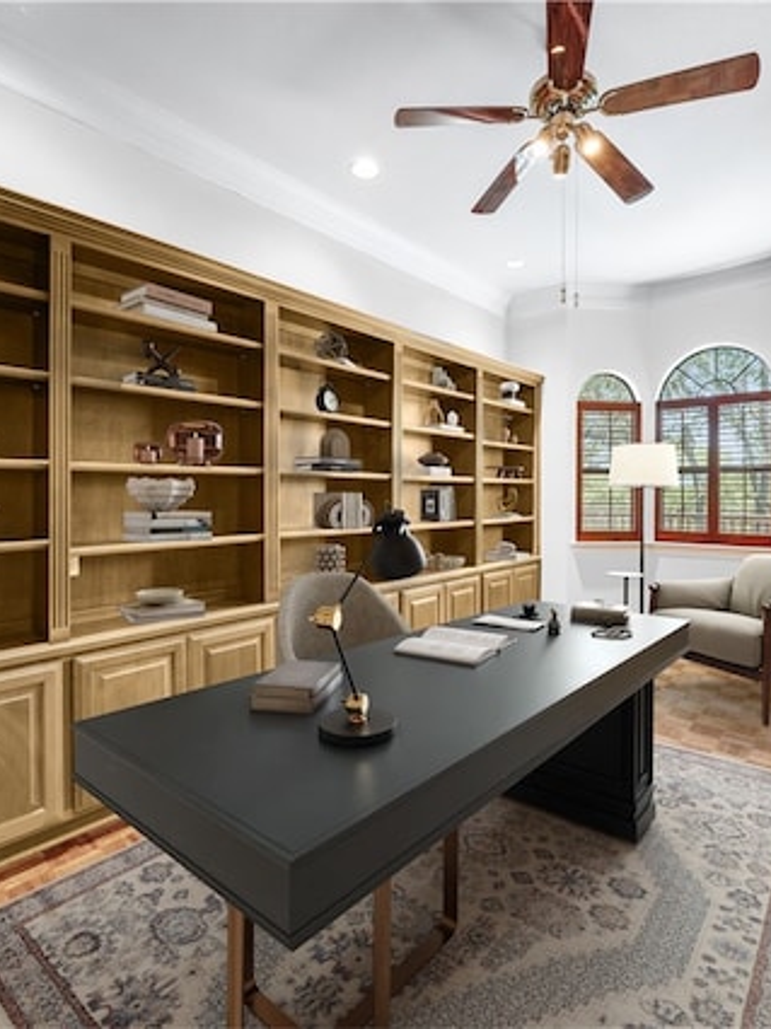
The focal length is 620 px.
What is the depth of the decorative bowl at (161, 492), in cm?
273.8
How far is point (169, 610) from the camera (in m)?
2.67
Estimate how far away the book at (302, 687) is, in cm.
145.4
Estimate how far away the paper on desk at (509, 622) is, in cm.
232.2
